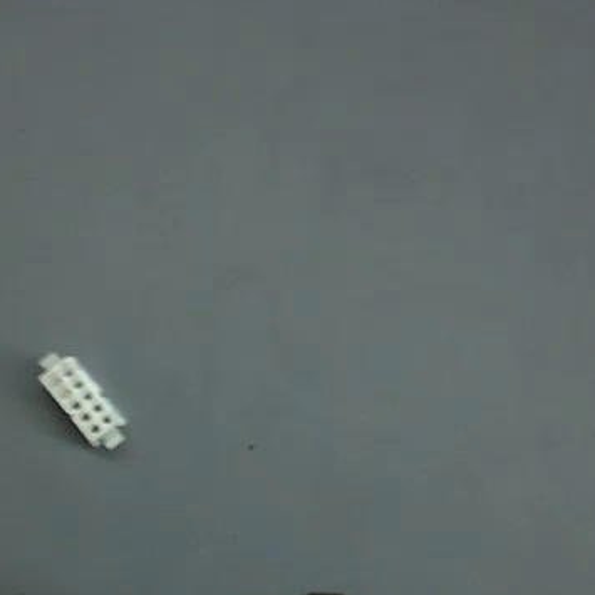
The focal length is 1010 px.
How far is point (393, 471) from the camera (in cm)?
30.3
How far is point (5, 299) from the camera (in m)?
0.30
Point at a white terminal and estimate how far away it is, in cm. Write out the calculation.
Position in the image: (62, 376)
Edges: (47, 356), (118, 445)
Size in pixels = sqrt((118 - 47)^2 + (445 - 356)^2) = 114 px
Physical size ≈ 3.3 cm
Depth = focal length * physical size / size in pixels = 1010 * 3.3 / 114 = 29.2 cm
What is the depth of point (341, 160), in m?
0.31
